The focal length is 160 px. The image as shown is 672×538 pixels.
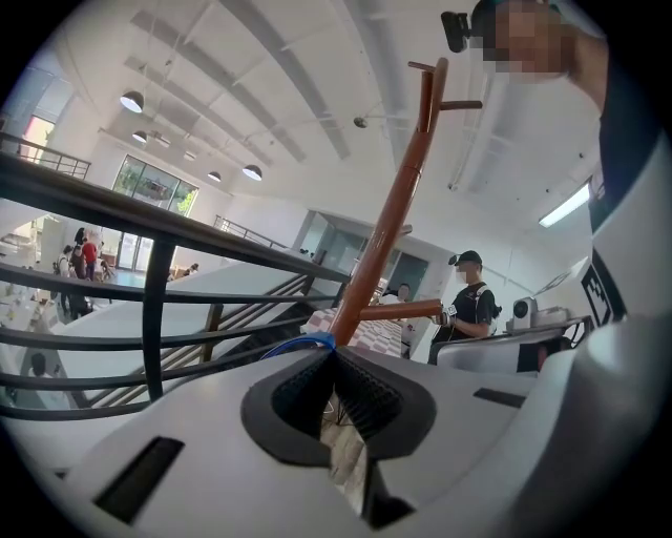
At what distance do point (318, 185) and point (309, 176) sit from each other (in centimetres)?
49.1

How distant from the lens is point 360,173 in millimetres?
3371

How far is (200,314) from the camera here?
66.85 inches

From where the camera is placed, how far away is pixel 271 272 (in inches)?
103.51

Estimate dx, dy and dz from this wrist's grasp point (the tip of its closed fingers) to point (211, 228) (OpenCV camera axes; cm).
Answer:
(-34.6, -16.8, 26.7)

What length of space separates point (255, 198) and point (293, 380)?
583.7 centimetres

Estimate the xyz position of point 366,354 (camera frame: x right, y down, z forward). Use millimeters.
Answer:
(22, 53, 90)

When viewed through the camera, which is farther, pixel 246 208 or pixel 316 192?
pixel 246 208

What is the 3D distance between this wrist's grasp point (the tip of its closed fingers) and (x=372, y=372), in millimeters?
43

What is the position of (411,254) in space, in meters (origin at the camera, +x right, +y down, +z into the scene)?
(2.298, -0.421, 4.298)

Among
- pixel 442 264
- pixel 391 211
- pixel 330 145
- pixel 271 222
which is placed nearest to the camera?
pixel 391 211

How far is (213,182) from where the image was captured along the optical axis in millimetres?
4340

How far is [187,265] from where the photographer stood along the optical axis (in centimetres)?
407.5

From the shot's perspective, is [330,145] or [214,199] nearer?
[330,145]

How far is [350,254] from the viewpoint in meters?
4.964

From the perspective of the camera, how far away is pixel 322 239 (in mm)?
4916

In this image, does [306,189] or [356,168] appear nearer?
[356,168]

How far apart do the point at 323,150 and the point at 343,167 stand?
688 mm

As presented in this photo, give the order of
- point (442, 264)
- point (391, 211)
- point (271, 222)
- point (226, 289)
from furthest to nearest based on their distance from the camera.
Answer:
point (271, 222)
point (442, 264)
point (226, 289)
point (391, 211)

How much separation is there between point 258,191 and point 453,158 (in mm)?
5253

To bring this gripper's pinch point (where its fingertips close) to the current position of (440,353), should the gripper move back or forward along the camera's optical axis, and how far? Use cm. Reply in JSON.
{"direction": "back", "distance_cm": 2.1}

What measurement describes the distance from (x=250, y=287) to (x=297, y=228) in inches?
86.97

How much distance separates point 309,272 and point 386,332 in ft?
2.634

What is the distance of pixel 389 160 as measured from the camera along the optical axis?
110.62 inches

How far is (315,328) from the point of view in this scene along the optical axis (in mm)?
978

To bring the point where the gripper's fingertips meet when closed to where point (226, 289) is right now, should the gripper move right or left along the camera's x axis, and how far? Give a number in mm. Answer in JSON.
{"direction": "left", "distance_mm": 1464}

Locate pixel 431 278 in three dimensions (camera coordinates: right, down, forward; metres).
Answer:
(2.722, 0.266, 3.927)
